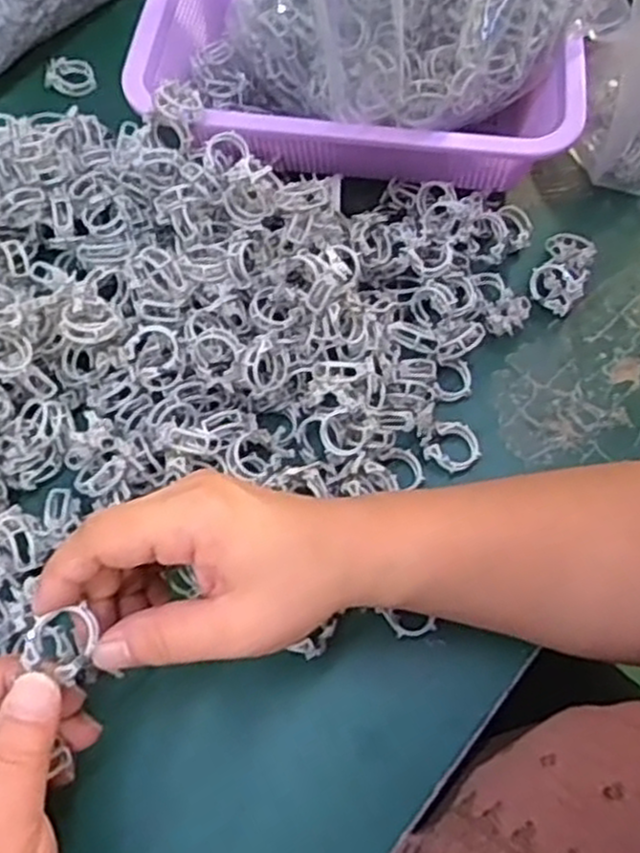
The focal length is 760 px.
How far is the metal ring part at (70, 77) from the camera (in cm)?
52.7
